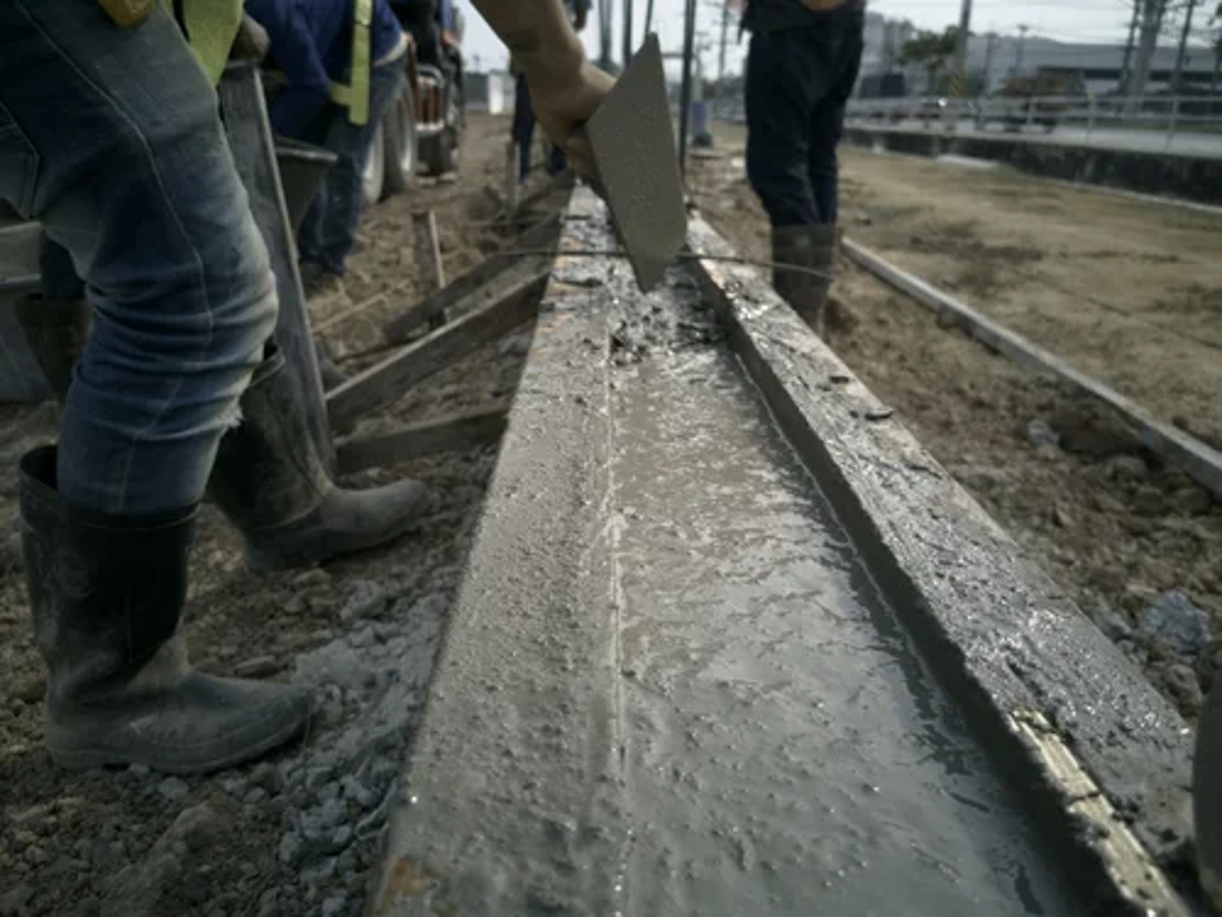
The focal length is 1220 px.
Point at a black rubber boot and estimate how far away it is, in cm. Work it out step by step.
Location: (133, 644)
Endpoints: (23, 460), (221, 769)
Size in the image = sqrt((221 - 23)^2 + (769 - 460)^2) = 367 px
True size: about 38.2 cm
Depth = focal length * true size / size in the image = 1220 * 38.2 / 367 = 127.0 cm
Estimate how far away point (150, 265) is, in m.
1.139
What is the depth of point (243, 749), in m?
1.319
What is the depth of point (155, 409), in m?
1.168
